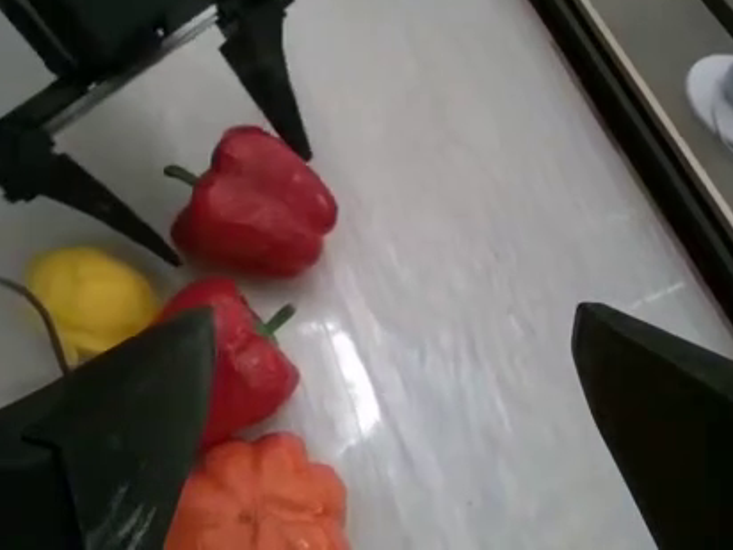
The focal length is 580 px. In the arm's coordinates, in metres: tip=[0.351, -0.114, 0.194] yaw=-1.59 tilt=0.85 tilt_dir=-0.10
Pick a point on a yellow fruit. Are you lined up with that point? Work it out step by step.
Yellow fruit: pixel (89, 301)
Going straight down, the gripper lands at: (319, 459)
Error right in the picture ≈ -0.108 m
Error up in the picture ≈ 0.059 m
Picture right, in the arm's axes = (cos(yaw), sin(yaw)) = (cos(-1.59), sin(-1.59)) = (-0.019, -1.000)
Picture up, in the arm's axes = (-sin(yaw), cos(yaw)) = (1.000, -0.019)
Move = error right × picture right + error up × picture up = -0.108 × (-0.019, -1.000) + 0.059 × (1.000, -0.019) = (0.061, 0.107) m
New position = tip + move = (0.351, -0.114) + (0.061, 0.107) = (0.412, -0.007) m
Distance to move = √(0.061² + 0.107²) = 0.123 m
Lined up (within 0.02 m)? 0.123 ≥ 0.02, so no
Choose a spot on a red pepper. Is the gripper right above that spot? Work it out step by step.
Red pepper: pixel (255, 203)
Going straight down, the gripper lands at: (319, 459)
Error right in the picture ≈ -0.037 m
Error up in the picture ≈ 0.108 m
Picture right, in the arm's axes = (cos(yaw), sin(yaw)) = (cos(-1.59), sin(-1.59)) = (-0.019, -1.000)
Picture up, in the arm's axes = (-sin(yaw), cos(yaw)) = (1.000, -0.019)
Move = error right × picture right + error up × picture up = -0.037 × (-0.019, -1.000) + 0.108 × (1.000, -0.019) = (0.109, 0.035) m
New position = tip + move = (0.351, -0.114) + (0.109, 0.035) = (0.460, -0.079) m
Distance to move = √(0.109² + 0.035²) = 0.114 m
Lined up (within 0.02 m)? 0.114 ≥ 0.02, so no
